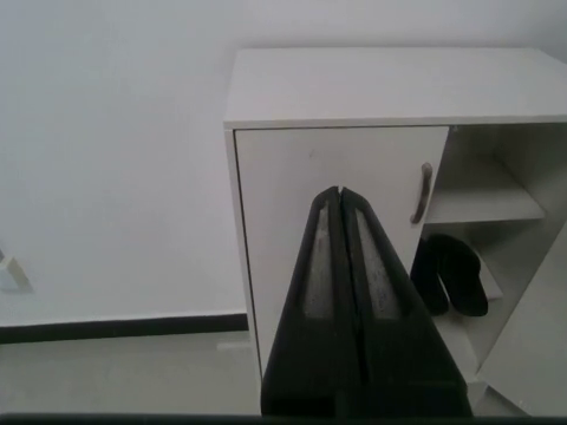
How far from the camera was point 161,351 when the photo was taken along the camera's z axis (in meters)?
1.035

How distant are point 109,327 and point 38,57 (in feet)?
2.230

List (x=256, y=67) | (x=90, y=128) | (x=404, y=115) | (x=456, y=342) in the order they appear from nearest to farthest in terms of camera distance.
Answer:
(x=404, y=115), (x=256, y=67), (x=90, y=128), (x=456, y=342)

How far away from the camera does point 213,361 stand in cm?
101.2

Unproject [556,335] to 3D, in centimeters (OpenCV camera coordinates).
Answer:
(47.0, 21.2, 63.0)

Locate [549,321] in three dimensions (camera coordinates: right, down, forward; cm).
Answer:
(45.5, 18.7, 62.8)

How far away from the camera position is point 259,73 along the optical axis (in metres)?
0.511

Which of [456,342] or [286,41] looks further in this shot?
[456,342]

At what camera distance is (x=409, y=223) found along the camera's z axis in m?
0.503

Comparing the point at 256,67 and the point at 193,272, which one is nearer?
the point at 256,67

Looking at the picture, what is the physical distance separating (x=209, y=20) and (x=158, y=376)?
832mm

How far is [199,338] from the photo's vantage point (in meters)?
1.059

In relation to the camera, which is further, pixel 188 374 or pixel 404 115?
pixel 188 374

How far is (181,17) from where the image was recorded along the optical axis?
1.953 ft

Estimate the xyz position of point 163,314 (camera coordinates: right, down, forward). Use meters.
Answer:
(-0.310, 0.266, 1.024)

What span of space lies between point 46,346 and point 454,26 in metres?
1.201

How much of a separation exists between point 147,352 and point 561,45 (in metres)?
1.134

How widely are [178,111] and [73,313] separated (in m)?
0.640

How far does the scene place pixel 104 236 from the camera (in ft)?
2.799

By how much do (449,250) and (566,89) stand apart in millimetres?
391

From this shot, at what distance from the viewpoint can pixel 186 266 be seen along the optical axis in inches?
36.17

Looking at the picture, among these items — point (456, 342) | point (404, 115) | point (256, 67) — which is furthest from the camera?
point (456, 342)

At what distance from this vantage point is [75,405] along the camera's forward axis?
0.936m
